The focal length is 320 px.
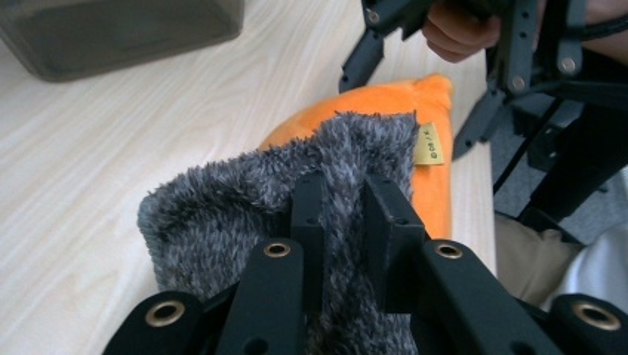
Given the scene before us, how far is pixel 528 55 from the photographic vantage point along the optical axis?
151mm

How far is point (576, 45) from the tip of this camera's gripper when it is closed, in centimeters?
13.3

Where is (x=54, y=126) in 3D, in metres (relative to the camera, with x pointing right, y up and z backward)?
(-0.199, 0.039, -0.244)

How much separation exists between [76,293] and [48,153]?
0.113 metres

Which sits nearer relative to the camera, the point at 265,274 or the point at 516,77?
the point at 265,274

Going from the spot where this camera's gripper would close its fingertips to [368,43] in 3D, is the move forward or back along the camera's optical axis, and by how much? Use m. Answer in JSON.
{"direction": "forward", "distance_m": 0.052}

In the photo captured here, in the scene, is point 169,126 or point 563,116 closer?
point 169,126

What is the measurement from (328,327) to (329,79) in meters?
0.276

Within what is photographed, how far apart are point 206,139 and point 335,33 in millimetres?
212

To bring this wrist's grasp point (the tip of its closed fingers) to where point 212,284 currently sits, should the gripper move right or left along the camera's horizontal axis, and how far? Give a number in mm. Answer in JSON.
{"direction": "left", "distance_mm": 40}

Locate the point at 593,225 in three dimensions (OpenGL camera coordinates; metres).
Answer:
(0.973, -0.167, -1.112)

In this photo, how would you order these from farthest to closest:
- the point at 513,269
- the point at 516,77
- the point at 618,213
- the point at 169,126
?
the point at 618,213, the point at 513,269, the point at 169,126, the point at 516,77

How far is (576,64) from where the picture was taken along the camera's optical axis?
0.145 meters

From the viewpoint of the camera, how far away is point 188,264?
0.322 feet

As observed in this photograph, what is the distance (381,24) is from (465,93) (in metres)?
0.218

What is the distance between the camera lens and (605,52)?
0.992ft

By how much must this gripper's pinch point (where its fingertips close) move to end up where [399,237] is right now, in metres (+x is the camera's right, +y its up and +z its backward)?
(0.010, -0.006, 0.040)

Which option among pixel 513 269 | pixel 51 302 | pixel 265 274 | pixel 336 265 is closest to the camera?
pixel 265 274

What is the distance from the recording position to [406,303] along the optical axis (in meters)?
0.077

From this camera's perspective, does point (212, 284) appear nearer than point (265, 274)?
No

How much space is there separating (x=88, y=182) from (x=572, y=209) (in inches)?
23.86

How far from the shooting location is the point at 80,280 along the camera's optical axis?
186mm

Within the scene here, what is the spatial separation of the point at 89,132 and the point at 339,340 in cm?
25.4

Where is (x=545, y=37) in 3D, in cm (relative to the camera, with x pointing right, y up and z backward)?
(11.2, 6.8, -15.4)

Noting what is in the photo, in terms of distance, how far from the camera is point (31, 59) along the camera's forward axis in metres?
0.248

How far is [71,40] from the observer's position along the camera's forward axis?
248mm

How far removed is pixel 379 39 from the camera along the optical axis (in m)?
0.166
